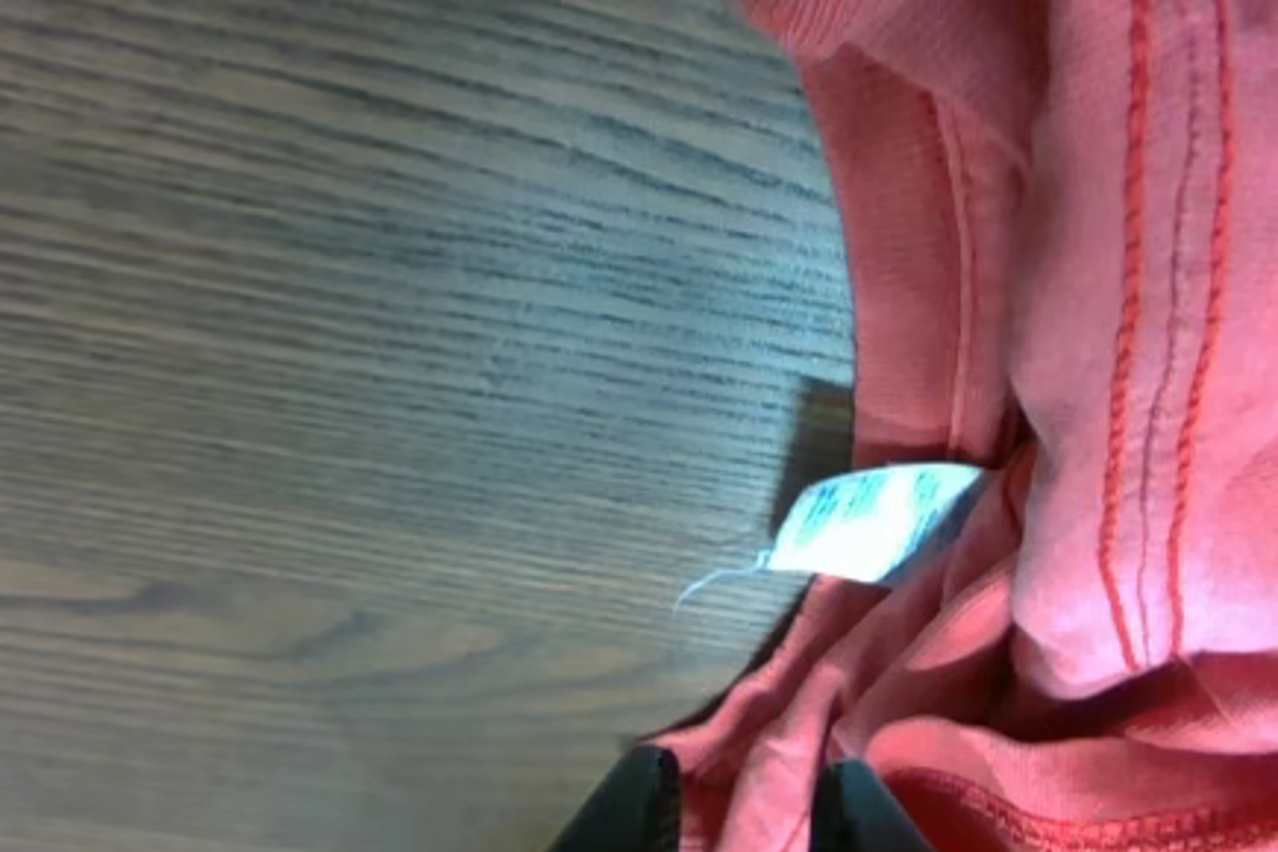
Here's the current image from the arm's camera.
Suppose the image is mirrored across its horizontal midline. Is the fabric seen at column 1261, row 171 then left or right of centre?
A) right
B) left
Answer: A
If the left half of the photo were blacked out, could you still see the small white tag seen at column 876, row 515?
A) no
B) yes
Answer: B
